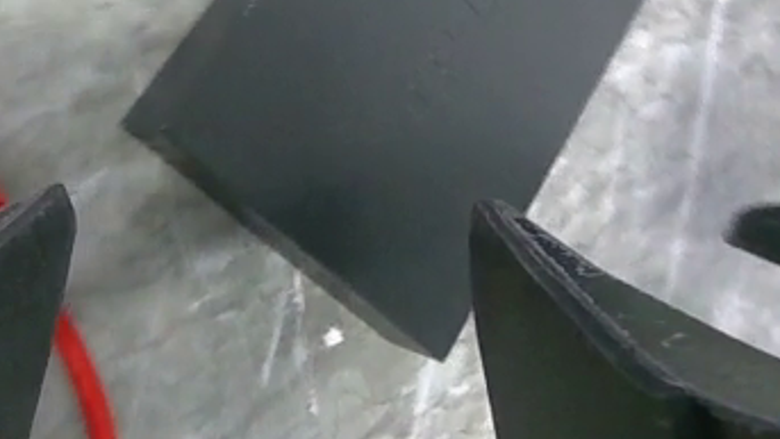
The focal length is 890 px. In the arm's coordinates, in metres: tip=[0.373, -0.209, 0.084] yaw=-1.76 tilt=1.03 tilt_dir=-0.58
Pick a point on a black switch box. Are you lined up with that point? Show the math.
Black switch box: at (392, 69)
Spot straight below the gripper: (123, 191)
Offset right in the picture: about 0.058 m
Offset up in the picture: about 0.029 m
Picture right, in the arm's axes = (cos(yaw), sin(yaw)) = (cos(-1.76), sin(-1.76)) = (-0.188, -0.982)
Picture up, in the arm's axes = (-sin(yaw), cos(yaw)) = (0.982, -0.188)
Move = offset right * picture right + offset up * picture up = 0.058 * (-0.188, -0.982) + 0.029 * (0.982, -0.188) = (0.018, -0.062) m
New position = tip + move = (0.373, -0.209) + (0.018, -0.062) = (0.391, -0.271) m
Distance to move = sqrt(0.018^2 + (-0.062)^2) = 0.065 m
Lined up (within 0.02 m)? 0.065 >= 0.02, so no
